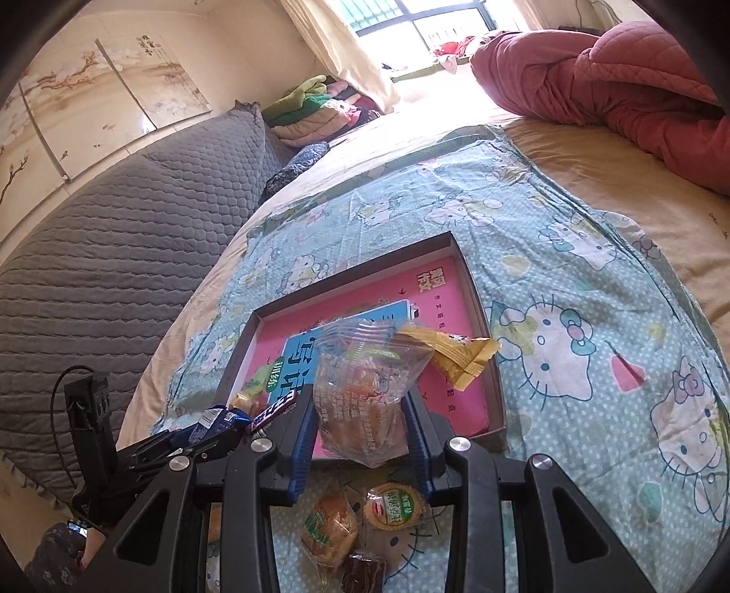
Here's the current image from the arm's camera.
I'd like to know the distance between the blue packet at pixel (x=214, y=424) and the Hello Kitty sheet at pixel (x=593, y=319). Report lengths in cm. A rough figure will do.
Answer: 34
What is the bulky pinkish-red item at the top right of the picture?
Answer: It is a bundled-up quilt or comforter.
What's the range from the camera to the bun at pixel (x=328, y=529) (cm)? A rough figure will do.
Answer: 14
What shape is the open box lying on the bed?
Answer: The open box is rectangular.
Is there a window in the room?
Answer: Yes, there is a window in the room.
